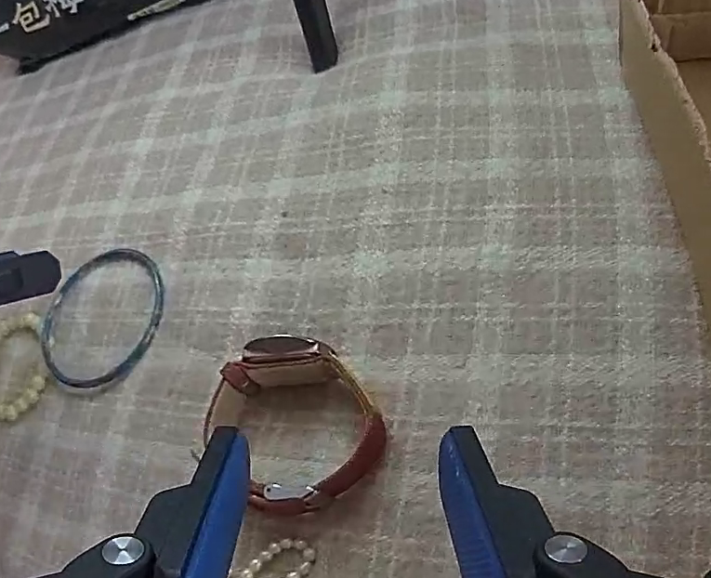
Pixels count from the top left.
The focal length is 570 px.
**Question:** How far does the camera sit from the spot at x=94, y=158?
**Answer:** 30.3 centimeters

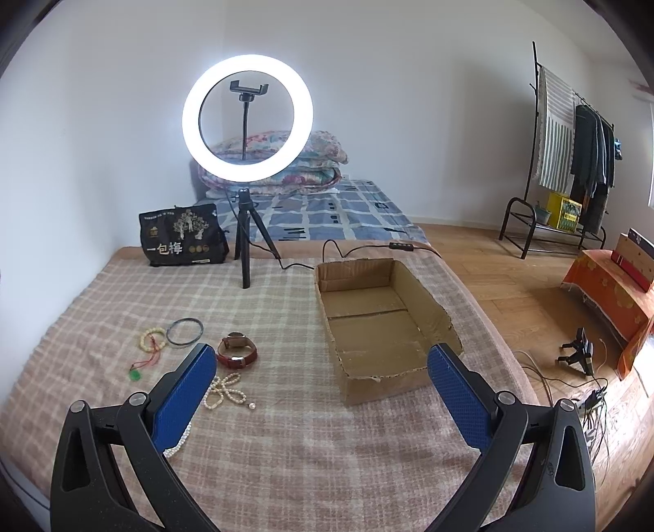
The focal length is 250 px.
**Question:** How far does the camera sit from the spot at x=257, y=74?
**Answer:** 34.7 centimeters

